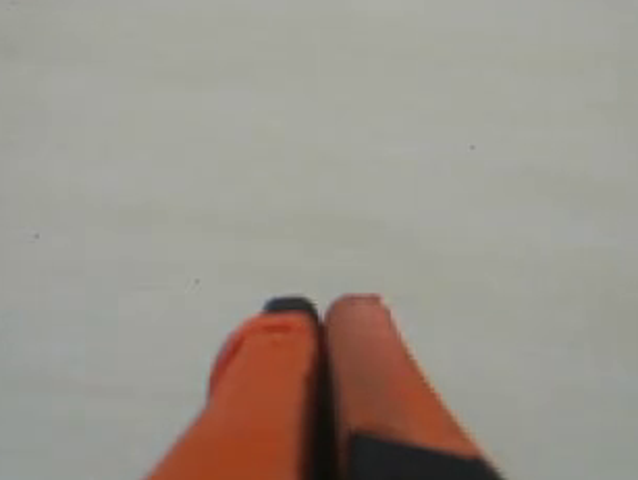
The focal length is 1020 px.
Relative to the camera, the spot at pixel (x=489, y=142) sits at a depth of 0.473 metres.
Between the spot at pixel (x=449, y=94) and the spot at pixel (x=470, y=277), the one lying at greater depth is the spot at pixel (x=449, y=94).
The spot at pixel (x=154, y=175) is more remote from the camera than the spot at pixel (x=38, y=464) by 0.111 metres.
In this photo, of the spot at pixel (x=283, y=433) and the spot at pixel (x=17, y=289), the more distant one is the spot at pixel (x=17, y=289).
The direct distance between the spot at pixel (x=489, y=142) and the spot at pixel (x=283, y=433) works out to 0.398 metres.
